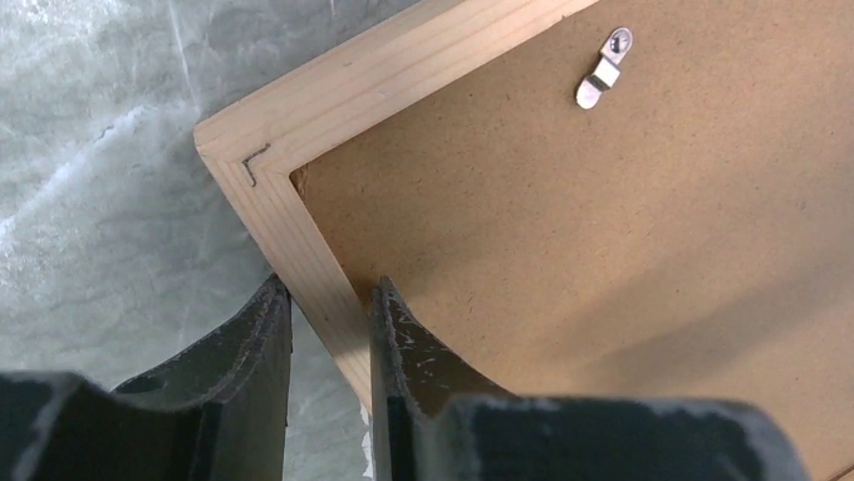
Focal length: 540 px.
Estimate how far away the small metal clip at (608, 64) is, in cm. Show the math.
True size ~ 2.3 cm
Opposite edges: (584, 107), (629, 30)
Size in pixels = sqrt((629 - 584)**2 + (107 - 30)**2) = 89 px
Distance = focal length * true size / size in pixels = 540 * 2.3 / 89 = 14.0 cm
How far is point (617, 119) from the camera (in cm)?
15.2
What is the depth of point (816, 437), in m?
0.267
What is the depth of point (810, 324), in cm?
22.5
